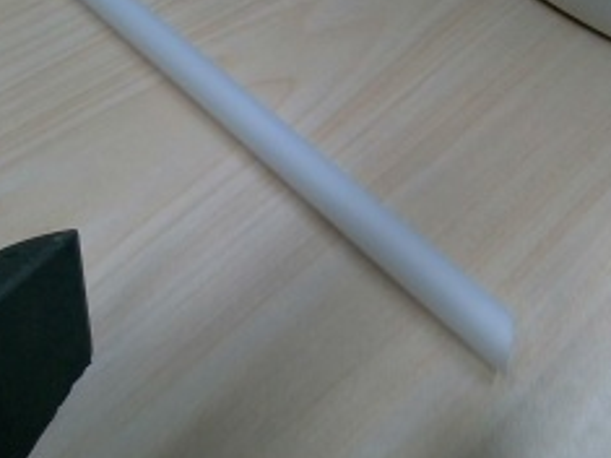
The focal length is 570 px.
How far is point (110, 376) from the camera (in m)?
0.13
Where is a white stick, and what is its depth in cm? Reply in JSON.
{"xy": [451, 295], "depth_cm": 13.0}
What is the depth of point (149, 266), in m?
0.14
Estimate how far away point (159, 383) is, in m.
0.12
